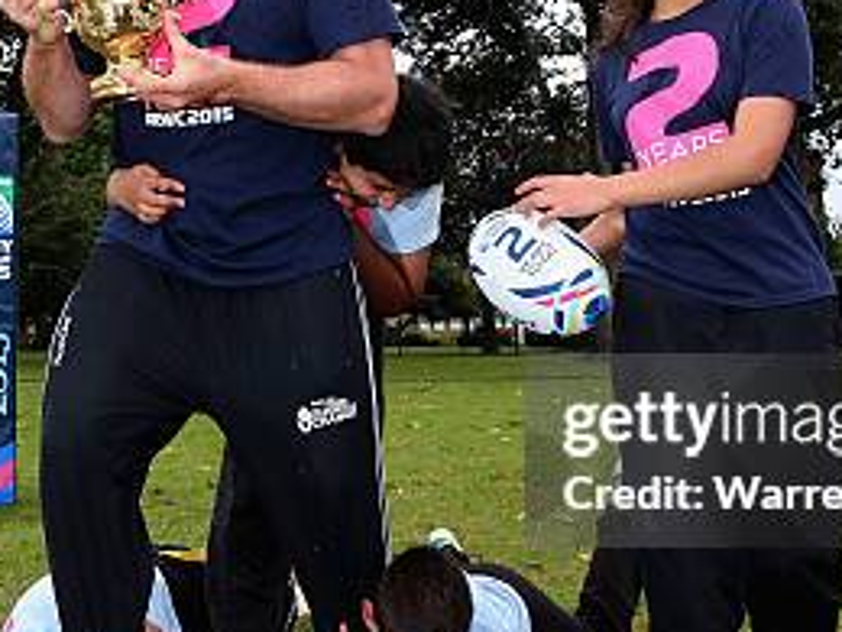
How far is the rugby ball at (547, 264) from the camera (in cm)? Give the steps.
Endpoints: (470, 272), (607, 272)
Physical span ≈ 31.8 cm
Span in pixels = 607 - 470 = 137 px
Focal length ≈ 1480 px
Distance = focal length × physical span / span in pixels = 1480 × 31.8 / 137 = 343.5 cm
